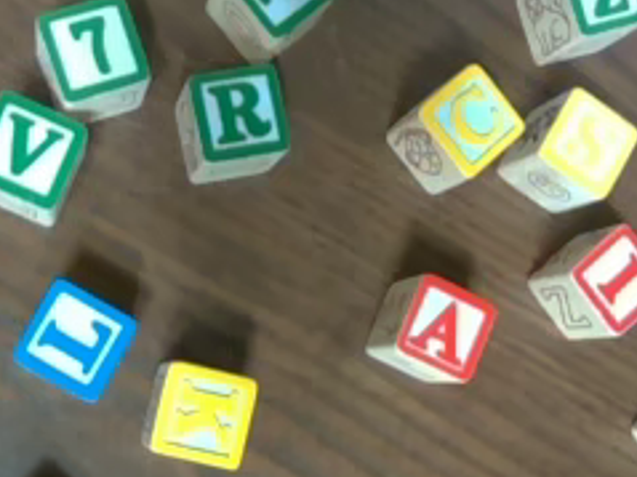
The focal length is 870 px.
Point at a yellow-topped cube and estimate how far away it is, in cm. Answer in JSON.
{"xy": [566, 163], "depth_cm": 30.1}
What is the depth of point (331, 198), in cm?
31.8
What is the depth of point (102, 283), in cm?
30.5
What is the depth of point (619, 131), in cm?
30.5
